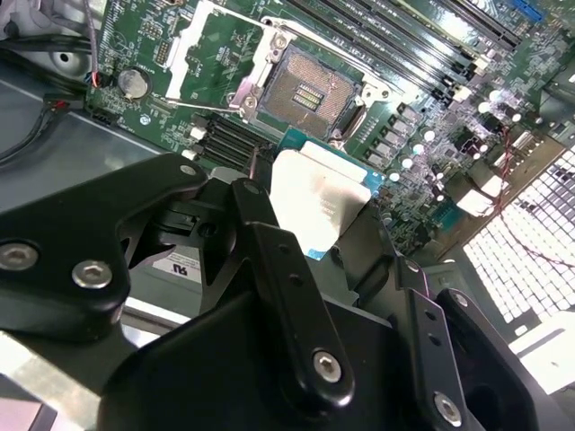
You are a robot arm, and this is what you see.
Can you tell how far the spot at (x=570, y=189) is from the camera in cm? Format: JSON
Answer:
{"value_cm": 22.4}
Can you tell how far the spot at (x=13, y=40) is from the camera in cm? Format: JSON
Answer:
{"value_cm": 25.0}
Can you tell how far the spot at (x=518, y=297) is from the camera in cm? Format: JSON
Answer:
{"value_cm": 22.5}
